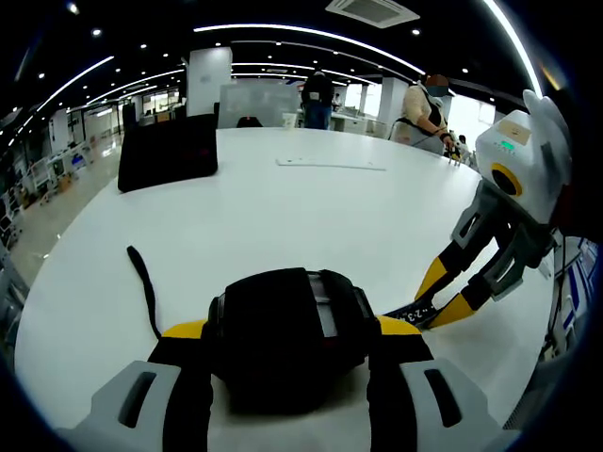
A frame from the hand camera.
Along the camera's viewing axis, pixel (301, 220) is 27 centimetres out.
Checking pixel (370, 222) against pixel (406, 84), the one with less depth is pixel (370, 222).
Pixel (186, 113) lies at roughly 344 centimetres from the camera.
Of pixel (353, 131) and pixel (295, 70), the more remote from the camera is pixel (295, 70).
